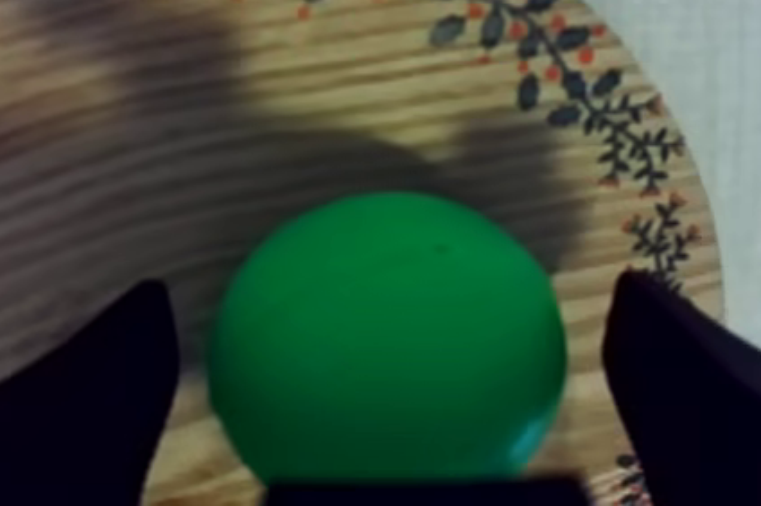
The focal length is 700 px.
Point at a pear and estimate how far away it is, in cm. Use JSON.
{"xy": [388, 336], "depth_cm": 10.7}
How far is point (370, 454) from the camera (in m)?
0.105
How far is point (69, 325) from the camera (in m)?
0.156
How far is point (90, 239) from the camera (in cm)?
15.0
